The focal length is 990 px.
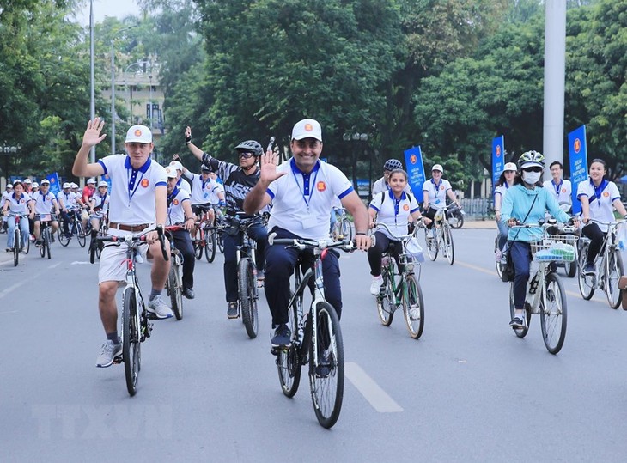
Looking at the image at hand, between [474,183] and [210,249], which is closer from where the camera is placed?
[210,249]

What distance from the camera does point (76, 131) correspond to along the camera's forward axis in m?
49.8

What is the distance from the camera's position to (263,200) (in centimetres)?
634

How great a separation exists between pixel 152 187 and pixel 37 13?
17.4 metres

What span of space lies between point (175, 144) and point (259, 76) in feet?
89.3

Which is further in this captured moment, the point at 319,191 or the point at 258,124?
the point at 258,124

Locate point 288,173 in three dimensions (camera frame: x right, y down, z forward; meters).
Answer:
(-0.17, -0.38, 6.49)

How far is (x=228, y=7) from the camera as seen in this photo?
138 ft

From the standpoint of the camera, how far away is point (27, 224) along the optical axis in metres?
20.7

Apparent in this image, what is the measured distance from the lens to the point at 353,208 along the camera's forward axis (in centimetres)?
639

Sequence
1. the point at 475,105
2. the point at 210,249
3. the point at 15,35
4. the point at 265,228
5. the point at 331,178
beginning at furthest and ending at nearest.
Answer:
the point at 475,105
the point at 15,35
the point at 210,249
the point at 265,228
the point at 331,178

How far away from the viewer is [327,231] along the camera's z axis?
657cm

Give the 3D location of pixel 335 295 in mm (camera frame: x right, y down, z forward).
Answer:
(138, 400, 6211)

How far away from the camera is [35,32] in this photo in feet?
106

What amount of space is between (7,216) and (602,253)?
1277 centimetres

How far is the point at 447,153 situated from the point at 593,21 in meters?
8.62

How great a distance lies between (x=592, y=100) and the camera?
40.9 meters

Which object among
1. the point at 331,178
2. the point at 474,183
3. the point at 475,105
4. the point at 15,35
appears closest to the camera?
the point at 331,178

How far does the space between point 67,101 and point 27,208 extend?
89.9 feet

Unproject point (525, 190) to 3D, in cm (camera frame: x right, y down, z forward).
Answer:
(193, -38, 901)

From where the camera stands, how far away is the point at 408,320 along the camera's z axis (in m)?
9.36

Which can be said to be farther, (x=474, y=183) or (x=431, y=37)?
(x=474, y=183)

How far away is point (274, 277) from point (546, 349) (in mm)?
3228
